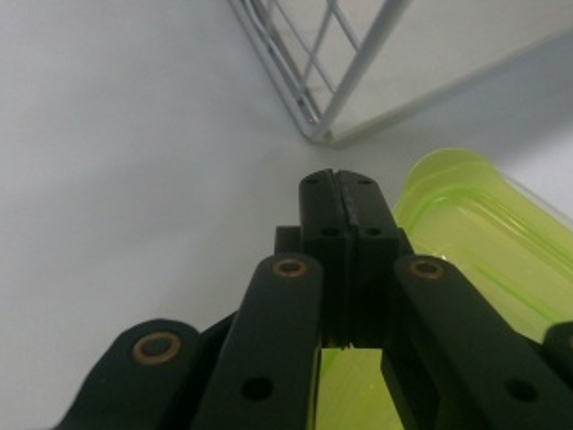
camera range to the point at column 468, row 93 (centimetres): 17
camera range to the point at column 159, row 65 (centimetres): 16
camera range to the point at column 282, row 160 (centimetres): 16
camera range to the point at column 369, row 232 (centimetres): 9
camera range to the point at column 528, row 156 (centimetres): 17
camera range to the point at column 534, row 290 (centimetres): 16
